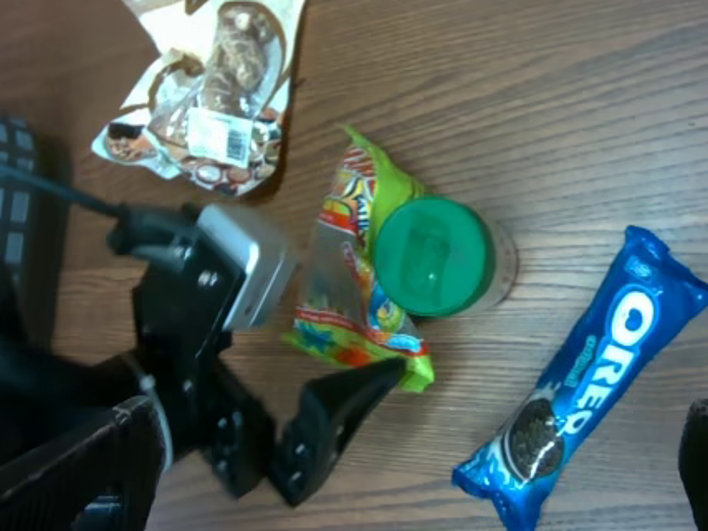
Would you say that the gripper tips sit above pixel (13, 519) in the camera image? Yes.
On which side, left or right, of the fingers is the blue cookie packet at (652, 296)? To grasp the blue cookie packet at (652, 296), the jaws have to slide right.
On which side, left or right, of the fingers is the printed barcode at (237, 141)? To grasp the printed barcode at (237, 141), the jaws have to slide left.
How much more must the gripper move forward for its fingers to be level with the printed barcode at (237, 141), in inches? Moving straight along its axis, the tool tip reaches the level of the printed barcode at (237, 141) after 13.4in.
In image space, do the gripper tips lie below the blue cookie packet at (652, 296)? Yes.
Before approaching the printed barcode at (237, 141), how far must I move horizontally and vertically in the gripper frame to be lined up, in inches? To line the gripper up with the printed barcode at (237, 141) in its own frame, it should move 5.7in left and 1.6in down.
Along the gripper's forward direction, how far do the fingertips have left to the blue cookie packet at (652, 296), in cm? The blue cookie packet at (652, 296) lies ahead of the gripper tips, along the gripper axis, by 17.8cm.
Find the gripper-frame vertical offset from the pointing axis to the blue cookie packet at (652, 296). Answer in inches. The TCP, moving up or down in the end effector's frame to center on the blue cookie packet at (652, 296), needs to go 3.2in down.
